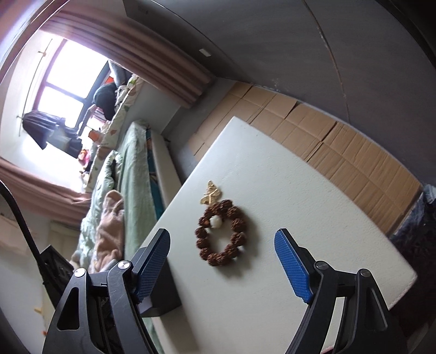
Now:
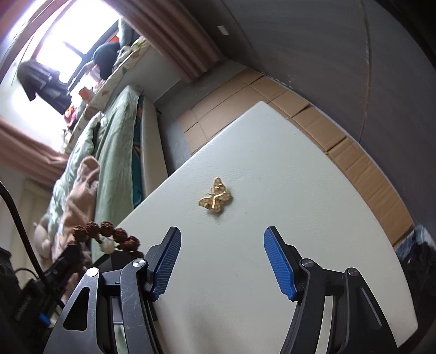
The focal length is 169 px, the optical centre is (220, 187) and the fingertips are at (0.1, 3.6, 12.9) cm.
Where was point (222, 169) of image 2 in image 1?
[219, 175]
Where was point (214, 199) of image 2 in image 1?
[210, 196]
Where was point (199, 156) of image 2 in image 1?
[199, 168]
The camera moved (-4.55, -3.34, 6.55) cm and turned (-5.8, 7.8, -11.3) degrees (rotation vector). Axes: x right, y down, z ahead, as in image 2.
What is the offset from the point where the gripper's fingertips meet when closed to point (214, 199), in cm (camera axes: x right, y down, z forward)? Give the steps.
Same point in image 1: (210, 196)
Lens distortion: small
With the camera's turn undone = (210, 196) rotated by (5.8, -7.8, 11.3) degrees = (187, 174)
Disparity in x = 187 − 214 = -27 px
Pixels from centre = 187 − 220 = -33 px
Depth = (focal length × move right − pixels from centre × move ahead) / disparity = (169 × (-4.55) − (-33) × 6.55) / (-27) = (-768.95 − (-216.15)) / (-27) = -552.8 / (-27) = 20.5 cm
Right of the camera = (x − centre x) × depth / focal length = (214 − 220) × 20.5 / 169 = -0.7 cm
Down from the camera = (y − centre y) × depth / focal length = (199 − 187) × 20.5 / 169 = 1.5 cm
From the fingertips = (right, down, depth) − fingertips = (-0.7, 1.5, 20.5) − (0.1, 3.6, 12.9) = (-0.8, -2.1, 7.6) cm
Between the fingers? no
